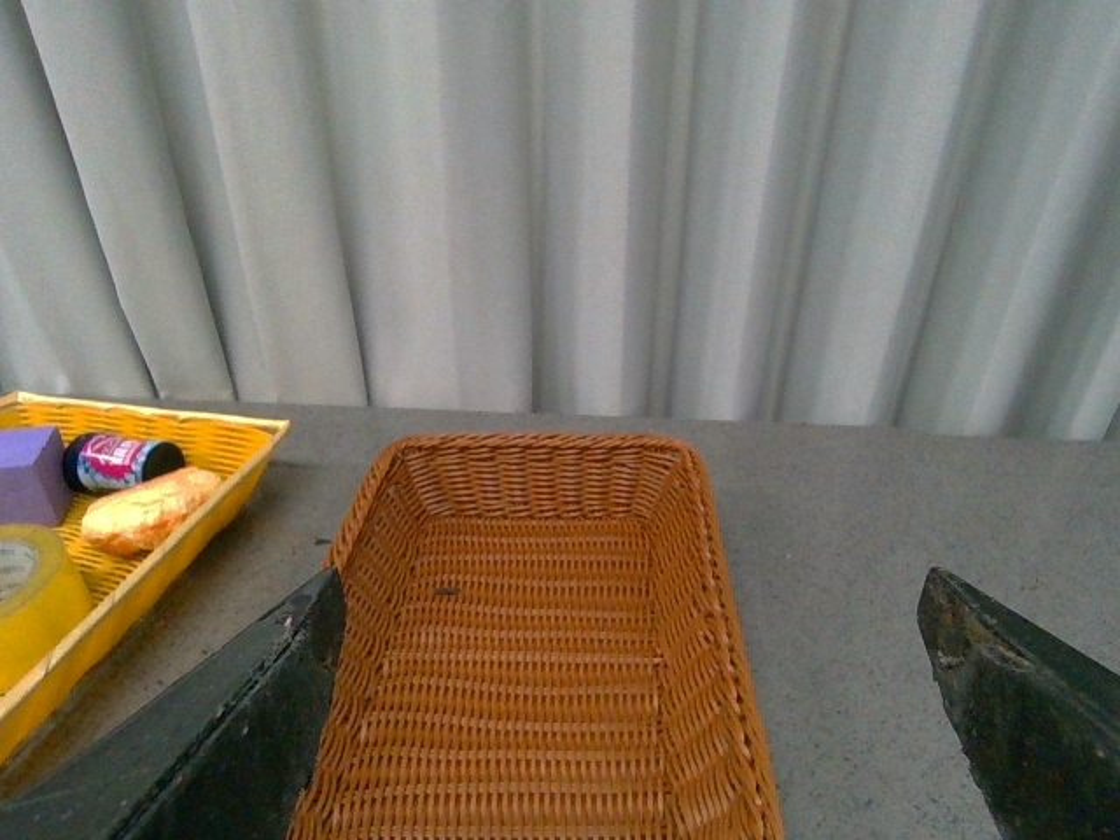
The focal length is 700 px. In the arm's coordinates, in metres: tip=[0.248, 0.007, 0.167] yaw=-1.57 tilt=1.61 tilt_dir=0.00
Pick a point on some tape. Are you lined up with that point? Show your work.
Tape: pixel (44, 595)
Going straight down, the gripper lands: below the picture
Error right in the picture: about -0.304 m
Error up in the picture: about 0.220 m
Picture right, in the arm's axes = (cos(yaw), sin(yaw)) = (cos(-1.57), sin(-1.57)) = (0.001, -1.000)
Picture up, in the arm's axes = (-sin(yaw), cos(yaw)) = (1.000, 0.001)
Move = error right * picture right + error up * picture up = -0.304 * (0.001, -1.000) + 0.220 * (1.000, 0.001) = (0.220, 0.304) m
Goal = tip + move = (0.248, 0.007) + (0.220, 0.304) = (0.468, 0.311) m
Length of the move = sqrt(0.220^2 + 0.304^2) = 0.375 m
Lined up (within 0.02 m)? 0.375 >= 0.02, so no
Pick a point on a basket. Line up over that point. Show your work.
Basket: pixel (543, 681)
Going straight down, the gripper lands: below the picture
Error right in the picture: about -0.026 m
Error up in the picture: about 0.213 m
Picture right, in the arm's axes = (cos(yaw), sin(yaw)) = (cos(-1.57), sin(-1.57)) = (0.001, -1.000)
Picture up, in the arm's axes = (-sin(yaw), cos(yaw)) = (1.000, 0.001)
Move = error right * picture right + error up * picture up = -0.026 * (0.001, -1.000) + 0.213 * (1.000, 0.001) = (0.213, 0.026) m
Goal = tip + move = (0.248, 0.007) + (0.213, 0.026) = (0.461, 0.033) m
Length of the move = sqrt(0.213^2 + 0.026^2) = 0.215 m
Lined up already (within 0.02 m)? 0.215 >= 0.02, so no
